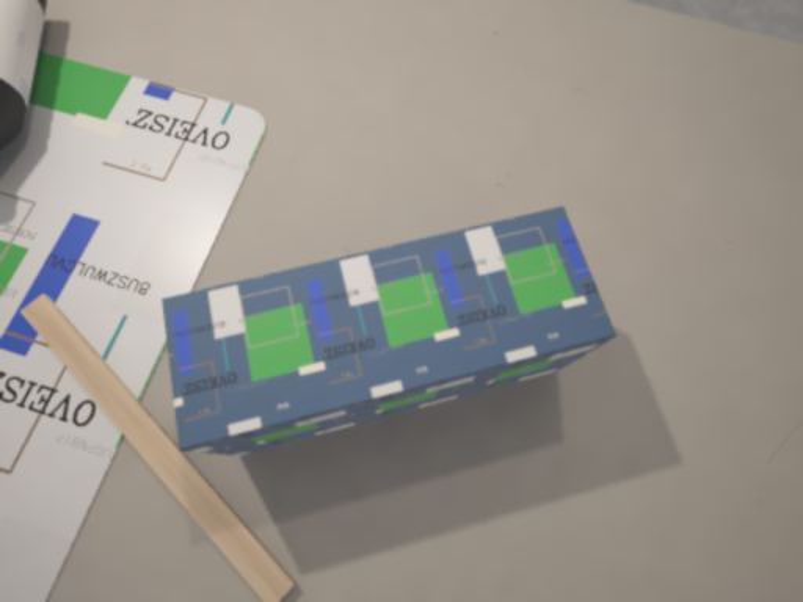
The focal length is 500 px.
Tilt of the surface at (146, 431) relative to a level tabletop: 1°
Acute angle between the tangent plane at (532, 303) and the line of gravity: 90°
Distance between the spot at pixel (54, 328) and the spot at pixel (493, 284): 24.7 centimeters
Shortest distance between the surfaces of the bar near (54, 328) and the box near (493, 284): 1.9 centimeters
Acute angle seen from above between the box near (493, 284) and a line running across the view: 15°
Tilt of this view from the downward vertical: 19°
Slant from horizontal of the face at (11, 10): 62°
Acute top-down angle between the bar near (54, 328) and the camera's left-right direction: 44°
